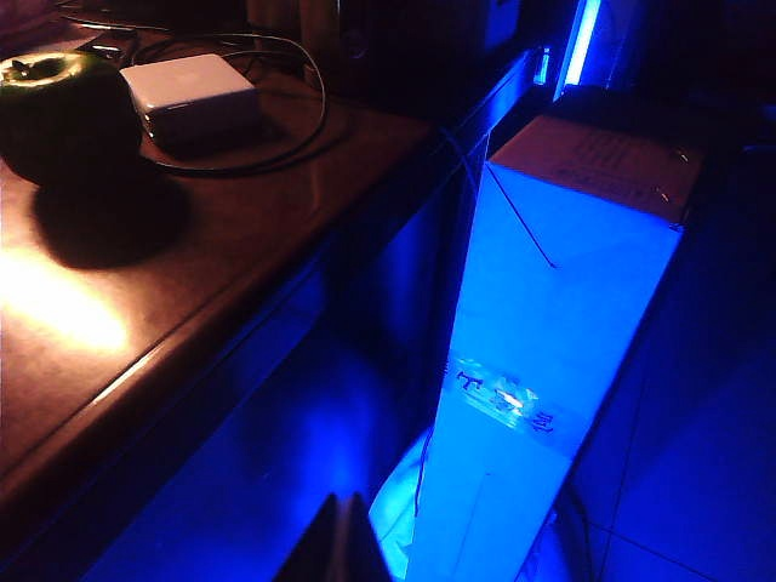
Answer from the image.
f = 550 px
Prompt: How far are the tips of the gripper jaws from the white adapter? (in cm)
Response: 35.5 centimeters.

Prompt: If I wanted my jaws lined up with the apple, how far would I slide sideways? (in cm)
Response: 17.0 centimeters to the left.

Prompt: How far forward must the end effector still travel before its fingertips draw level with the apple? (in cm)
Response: 23.2 centimeters.

